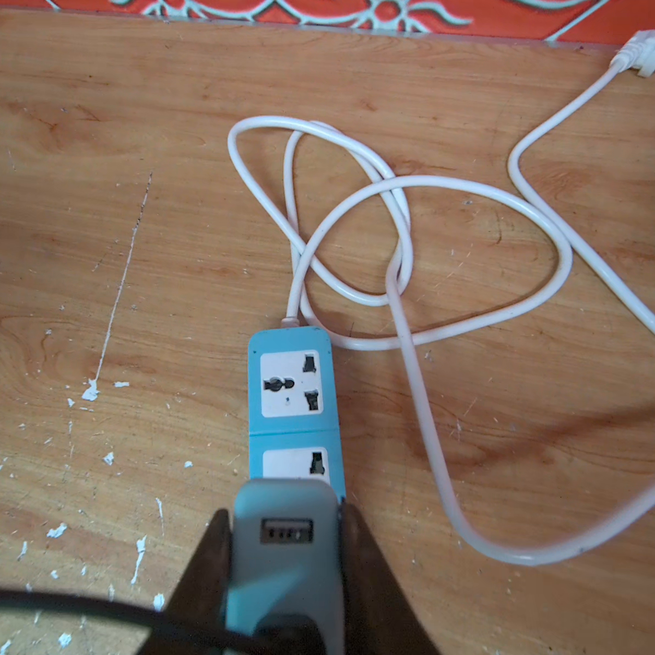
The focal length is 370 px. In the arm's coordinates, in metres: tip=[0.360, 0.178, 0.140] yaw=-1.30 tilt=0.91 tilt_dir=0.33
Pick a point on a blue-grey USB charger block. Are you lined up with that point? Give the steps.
Blue-grey USB charger block: at (287, 545)
Where the gripper would land, going straight down: (289, 528)
Offset right in the picture ≈ 0.000 m
Offset up in the picture ≈ -0.002 m
Picture right, in the arm's axes = (cos(yaw), sin(yaw)) = (cos(-1.30), sin(-1.30)) = (0.267, -0.964)
Picture up, in the arm's axes = (-sin(yaw), cos(yaw)) = (0.964, 0.267)
Move = offset right · picture right + offset up · picture up = 0.000 · (0.267, -0.964) + (-0.002) · (0.964, 0.267) = (-0.002, -0.001) m
Goal = tip + move = (0.360, 0.178) + (-0.002, -0.001) = (0.358, 0.177) m
Distance to move = √((-0.002)² + (-0.001)²) = 0.002 m
Lined up (within 0.02 m)? 0.002 < 0.02, so yes
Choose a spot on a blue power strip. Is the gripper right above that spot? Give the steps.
Blue power strip: at (293, 386)
Where the gripper would land, going straight down: (289, 528)
Offset right in the picture ≈ -0.005 m
Offset up in the picture ≈ 0.061 m
Picture right, in the arm's axes = (cos(yaw), sin(yaw)) = (cos(-1.30), sin(-1.30)) = (0.267, -0.964)
Picture up, in the arm's axes = (-sin(yaw), cos(yaw)) = (0.964, 0.267)
Move = offset right · picture right + offset up · picture up = -0.005 · (0.267, -0.964) + 0.061 · (0.964, 0.267) = (0.057, 0.021) m
Goal = tip + move = (0.360, 0.178) + (0.057, 0.021) = (0.417, 0.199) m
Distance to move = √(0.057² + 0.021²) = 0.061 m
Lined up (within 0.02 m)? 0.061 ≥ 0.02, so no
